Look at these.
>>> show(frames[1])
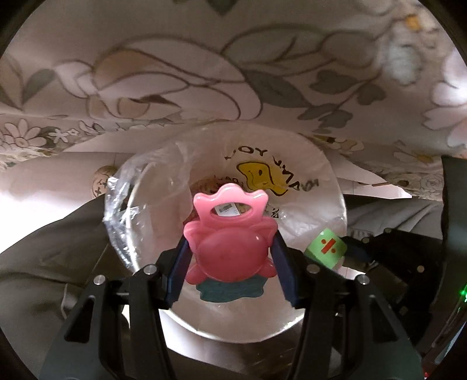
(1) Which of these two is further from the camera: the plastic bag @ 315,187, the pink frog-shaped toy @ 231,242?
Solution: That's the plastic bag.
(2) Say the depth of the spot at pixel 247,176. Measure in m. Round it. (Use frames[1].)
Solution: 0.33 m or so.
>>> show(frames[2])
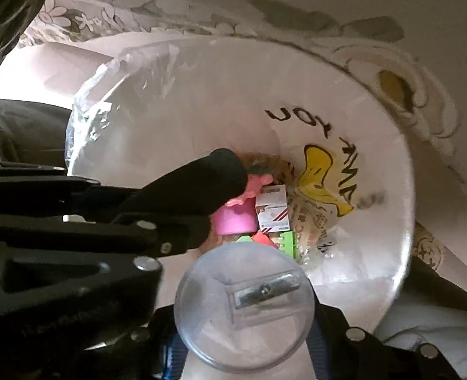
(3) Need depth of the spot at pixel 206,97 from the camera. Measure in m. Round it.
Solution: Roughly 0.21 m from the viewpoint.
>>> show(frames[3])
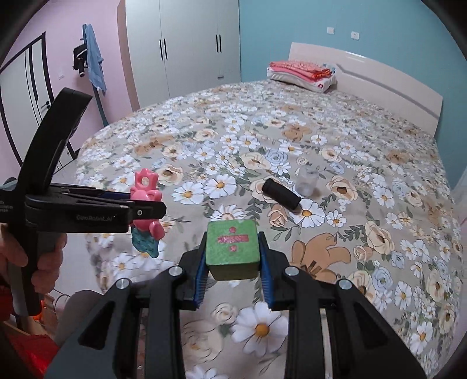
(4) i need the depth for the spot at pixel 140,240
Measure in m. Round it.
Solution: Close to 0.18 m.
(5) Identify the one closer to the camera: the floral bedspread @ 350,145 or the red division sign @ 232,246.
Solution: The red division sign is closest.
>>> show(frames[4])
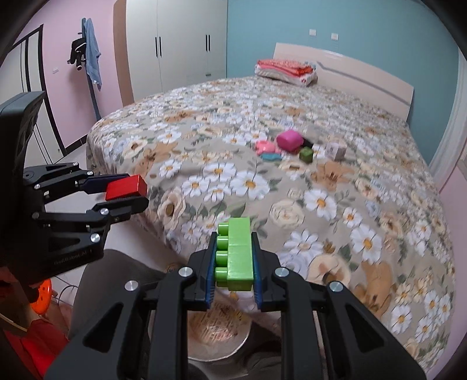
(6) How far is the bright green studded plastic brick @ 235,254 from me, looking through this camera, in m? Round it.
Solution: I'd say 0.10 m.
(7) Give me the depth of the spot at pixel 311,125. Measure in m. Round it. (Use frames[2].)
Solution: 0.22 m from the camera.
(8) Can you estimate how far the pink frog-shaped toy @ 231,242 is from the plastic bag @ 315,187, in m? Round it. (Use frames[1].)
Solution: About 0.16 m.
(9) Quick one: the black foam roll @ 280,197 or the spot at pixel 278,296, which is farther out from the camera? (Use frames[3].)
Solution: It's the black foam roll @ 280,197.
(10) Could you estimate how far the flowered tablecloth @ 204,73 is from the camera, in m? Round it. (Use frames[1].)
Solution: Maybe 0.04 m.
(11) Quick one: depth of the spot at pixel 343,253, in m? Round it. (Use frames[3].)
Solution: Estimated at 0.27 m.
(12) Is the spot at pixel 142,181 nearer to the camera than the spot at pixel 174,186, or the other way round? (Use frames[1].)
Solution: Pretty sure it's the spot at pixel 142,181.
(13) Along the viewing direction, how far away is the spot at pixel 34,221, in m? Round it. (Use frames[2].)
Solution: The depth is 0.06 m.
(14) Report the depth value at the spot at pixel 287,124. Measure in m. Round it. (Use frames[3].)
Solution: Depth: 0.68 m.
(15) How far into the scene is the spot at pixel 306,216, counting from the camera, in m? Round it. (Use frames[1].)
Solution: Looks like 0.25 m.
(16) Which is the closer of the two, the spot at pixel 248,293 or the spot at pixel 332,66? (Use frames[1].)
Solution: Going with the spot at pixel 332,66.
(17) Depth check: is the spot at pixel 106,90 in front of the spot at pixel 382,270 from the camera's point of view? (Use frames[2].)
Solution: No
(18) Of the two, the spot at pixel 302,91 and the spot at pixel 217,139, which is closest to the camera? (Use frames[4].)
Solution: The spot at pixel 217,139, I think.
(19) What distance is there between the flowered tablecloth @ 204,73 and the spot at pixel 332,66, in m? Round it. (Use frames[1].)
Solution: I'd say 0.04 m.
